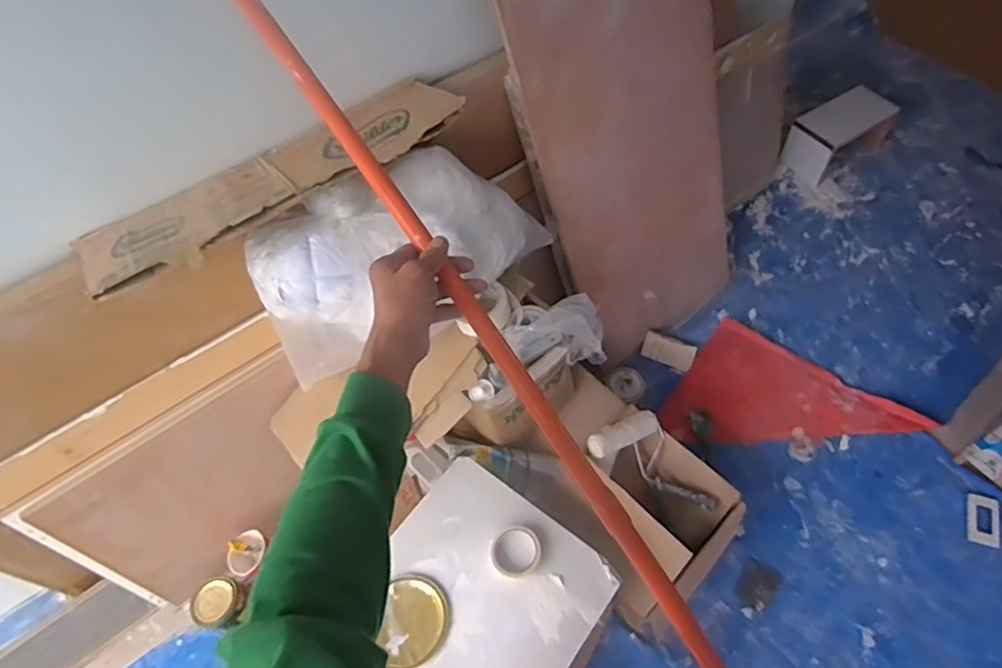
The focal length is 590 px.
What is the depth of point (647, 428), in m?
1.339
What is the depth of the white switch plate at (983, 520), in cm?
153.4
